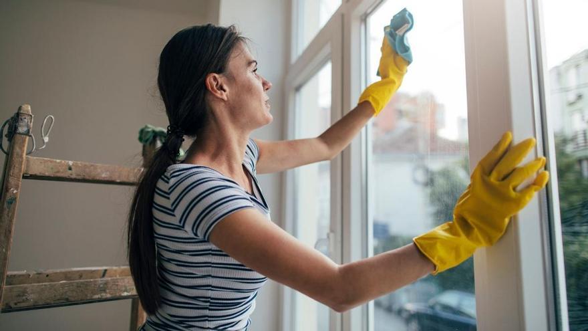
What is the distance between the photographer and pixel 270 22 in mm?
2131

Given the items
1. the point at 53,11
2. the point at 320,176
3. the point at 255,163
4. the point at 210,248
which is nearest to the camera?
the point at 210,248

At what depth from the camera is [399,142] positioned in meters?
1.14

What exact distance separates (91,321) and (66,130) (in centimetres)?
129

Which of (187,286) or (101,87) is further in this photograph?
(101,87)

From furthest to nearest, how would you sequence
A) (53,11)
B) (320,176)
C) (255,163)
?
(53,11), (320,176), (255,163)

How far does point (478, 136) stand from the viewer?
28.2 inches

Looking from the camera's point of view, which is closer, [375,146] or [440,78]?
[440,78]

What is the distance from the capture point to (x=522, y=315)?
1.99ft

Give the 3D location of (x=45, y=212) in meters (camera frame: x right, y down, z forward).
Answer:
(-1.63, 0.31, 2.43)

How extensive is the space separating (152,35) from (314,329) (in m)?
2.35

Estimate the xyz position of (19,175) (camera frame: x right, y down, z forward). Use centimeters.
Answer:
(-84, 3, 114)

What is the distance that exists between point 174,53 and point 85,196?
1.98m

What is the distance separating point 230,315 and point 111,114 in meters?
2.20

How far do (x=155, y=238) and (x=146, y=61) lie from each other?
2.20 m

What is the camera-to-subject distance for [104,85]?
2.66 meters

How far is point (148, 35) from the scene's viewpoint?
9.14ft

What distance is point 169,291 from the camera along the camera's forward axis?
919mm

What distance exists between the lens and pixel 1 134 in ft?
3.78

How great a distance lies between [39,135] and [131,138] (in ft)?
1.86

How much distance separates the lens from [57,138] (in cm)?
251

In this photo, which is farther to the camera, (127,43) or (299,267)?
(127,43)

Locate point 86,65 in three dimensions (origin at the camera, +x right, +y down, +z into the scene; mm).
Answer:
(-1469, -705, 2631)
